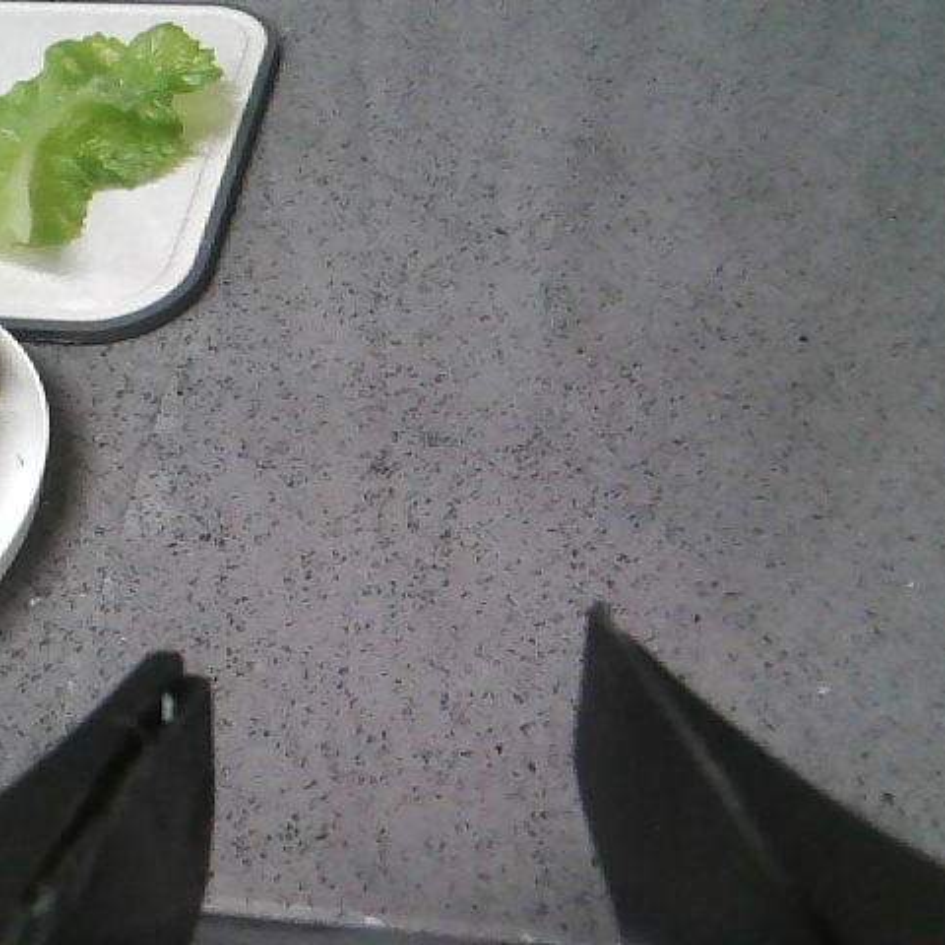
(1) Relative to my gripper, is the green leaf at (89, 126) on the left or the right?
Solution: left
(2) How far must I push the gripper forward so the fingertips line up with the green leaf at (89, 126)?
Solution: 353 mm
